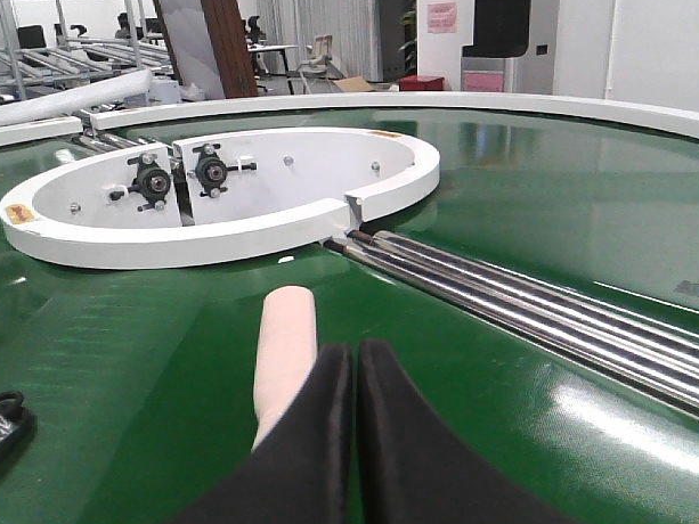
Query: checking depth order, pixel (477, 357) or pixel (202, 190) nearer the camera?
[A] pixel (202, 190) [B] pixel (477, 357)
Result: [B] pixel (477, 357)
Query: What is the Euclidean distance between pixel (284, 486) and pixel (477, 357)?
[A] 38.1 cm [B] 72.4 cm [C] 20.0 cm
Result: [A] 38.1 cm
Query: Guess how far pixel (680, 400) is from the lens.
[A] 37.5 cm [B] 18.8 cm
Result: [A] 37.5 cm
